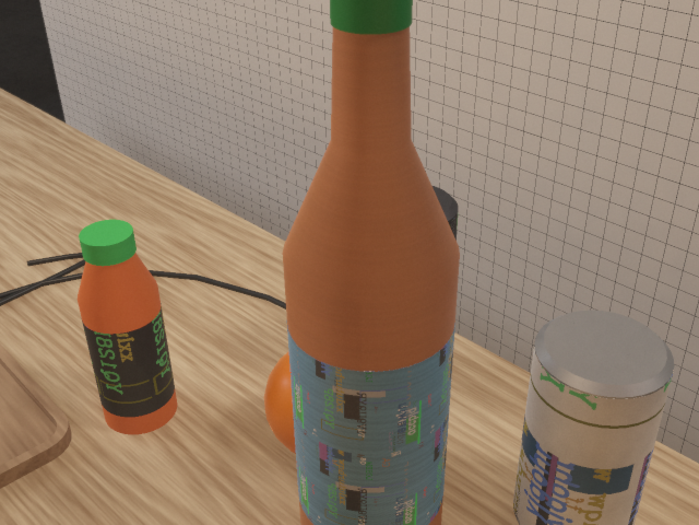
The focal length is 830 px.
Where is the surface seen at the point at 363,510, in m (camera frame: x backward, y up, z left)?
(-0.390, -0.116, -0.006)

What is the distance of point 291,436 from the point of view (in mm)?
477

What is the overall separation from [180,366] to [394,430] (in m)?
0.258

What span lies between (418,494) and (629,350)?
0.123m

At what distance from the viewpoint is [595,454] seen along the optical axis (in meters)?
0.396

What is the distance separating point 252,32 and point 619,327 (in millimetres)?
586

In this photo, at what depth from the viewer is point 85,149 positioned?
34.96 inches

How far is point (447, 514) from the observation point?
0.470 metres

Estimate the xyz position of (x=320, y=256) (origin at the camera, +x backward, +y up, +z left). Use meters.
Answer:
(-0.329, 0.002, 0.011)

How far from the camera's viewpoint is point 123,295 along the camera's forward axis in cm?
47.6

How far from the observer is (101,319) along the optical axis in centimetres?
47.9

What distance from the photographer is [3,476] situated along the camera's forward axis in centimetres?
48.9

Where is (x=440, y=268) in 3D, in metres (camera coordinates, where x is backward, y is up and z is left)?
(-0.335, -0.002, -0.037)

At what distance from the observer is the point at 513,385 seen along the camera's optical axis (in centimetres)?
56.1

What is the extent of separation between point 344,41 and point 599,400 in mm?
201

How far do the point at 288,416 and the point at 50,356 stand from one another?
21.8 centimetres

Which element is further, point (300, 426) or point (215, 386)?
point (215, 386)

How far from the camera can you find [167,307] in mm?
642

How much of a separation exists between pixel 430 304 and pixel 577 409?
103 millimetres
